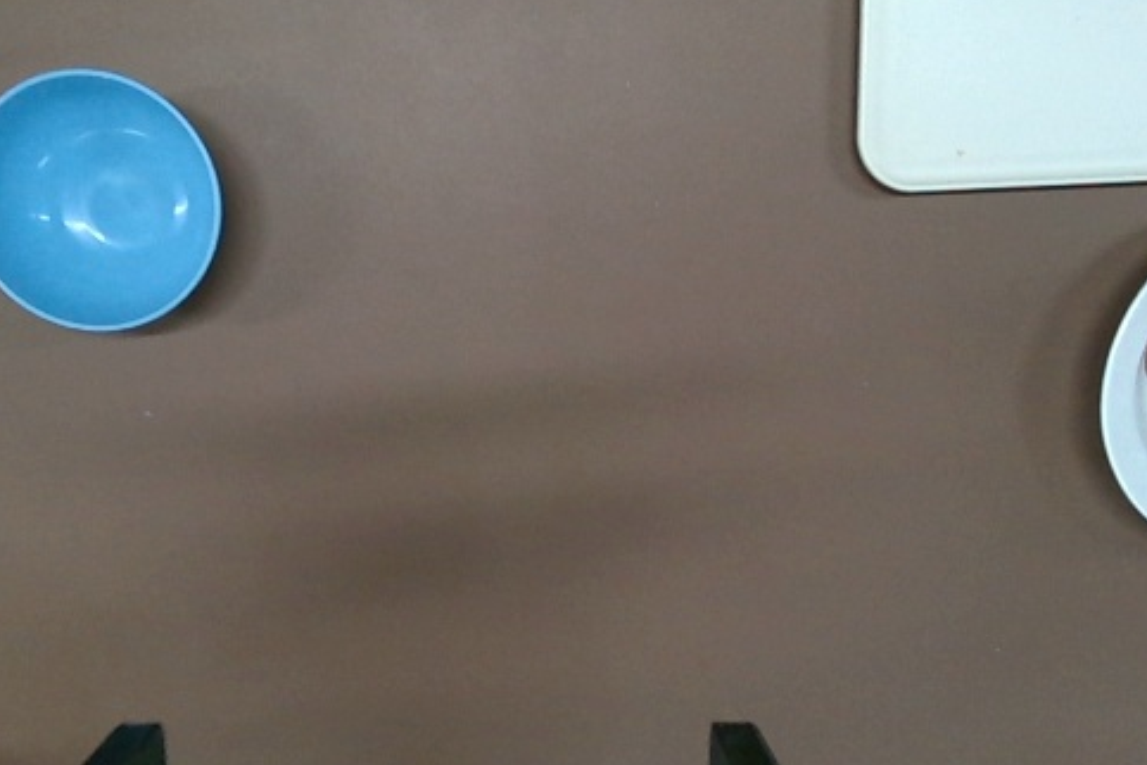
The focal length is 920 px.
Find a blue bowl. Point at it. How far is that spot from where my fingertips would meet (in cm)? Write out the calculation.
Where the fingertips would meet: pixel (441, 743), depth ≈ 16.4 cm
Blue bowl: pixel (89, 181), depth ≈ 51.8 cm
Forward = object depth − fingertip depth = 51.8 − 16.4 = 35.4 cm
Right of the fingertips ≈ -22.2 cm
Down from the fingertips ≈ -18.3 cm
Distance = √(forward² + right² + down²) = √(35.4² + (-22.2)² + (-18.3)²) = 45.6 cm
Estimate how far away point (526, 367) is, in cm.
56.1
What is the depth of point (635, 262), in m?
0.551
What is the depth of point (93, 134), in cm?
50.7
